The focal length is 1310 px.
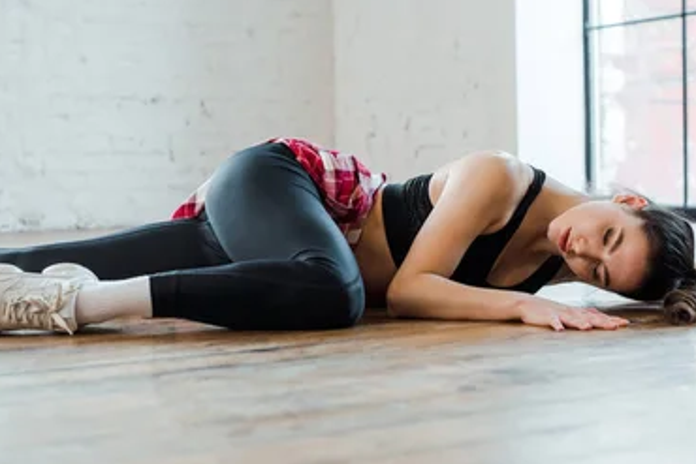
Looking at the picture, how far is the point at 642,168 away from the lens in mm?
6629

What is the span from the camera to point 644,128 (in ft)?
21.6

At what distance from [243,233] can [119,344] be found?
13.0 inches

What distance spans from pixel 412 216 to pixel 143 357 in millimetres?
754

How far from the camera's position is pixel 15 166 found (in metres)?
6.43

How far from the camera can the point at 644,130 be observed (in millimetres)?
6585

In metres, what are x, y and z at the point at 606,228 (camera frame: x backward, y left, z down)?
(-2.26, -0.45, -0.01)

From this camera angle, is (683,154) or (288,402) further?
(683,154)

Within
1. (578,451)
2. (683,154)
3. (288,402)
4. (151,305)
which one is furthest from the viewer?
(683,154)

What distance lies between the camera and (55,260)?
2.59m

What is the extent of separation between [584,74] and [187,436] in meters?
5.67

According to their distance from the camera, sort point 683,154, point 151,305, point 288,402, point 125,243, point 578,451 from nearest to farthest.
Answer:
point 578,451 → point 288,402 → point 151,305 → point 125,243 → point 683,154

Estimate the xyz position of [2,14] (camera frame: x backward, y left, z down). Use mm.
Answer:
(-6371, 1680, -1062)

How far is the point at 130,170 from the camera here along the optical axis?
22.1 ft

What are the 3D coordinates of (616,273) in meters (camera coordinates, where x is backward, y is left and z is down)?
(-2.28, -0.47, 0.07)

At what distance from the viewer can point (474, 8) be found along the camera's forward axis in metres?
6.60

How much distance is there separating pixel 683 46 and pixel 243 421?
533 centimetres

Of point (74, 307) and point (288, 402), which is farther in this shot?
point (74, 307)

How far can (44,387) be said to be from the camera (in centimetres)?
172

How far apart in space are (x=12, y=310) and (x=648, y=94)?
16.0ft

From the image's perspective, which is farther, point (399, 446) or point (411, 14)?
point (411, 14)

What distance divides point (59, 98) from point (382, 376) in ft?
16.5

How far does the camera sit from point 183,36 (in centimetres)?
682
